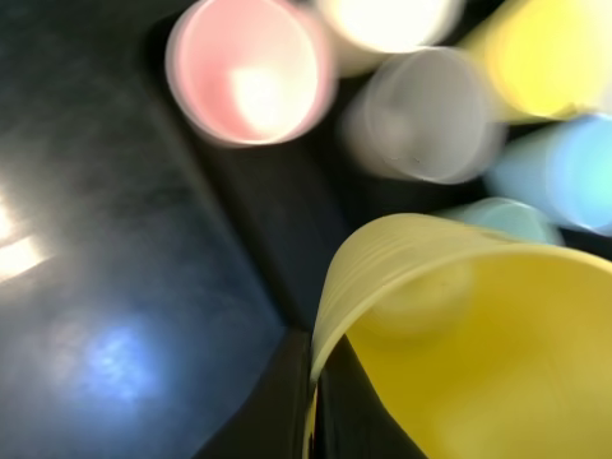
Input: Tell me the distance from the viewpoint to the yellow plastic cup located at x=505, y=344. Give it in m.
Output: approx. 0.130 m
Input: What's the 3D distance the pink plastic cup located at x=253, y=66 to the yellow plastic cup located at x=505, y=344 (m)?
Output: approx. 0.175 m
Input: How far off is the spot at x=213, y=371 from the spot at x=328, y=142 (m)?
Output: approx. 0.184 m
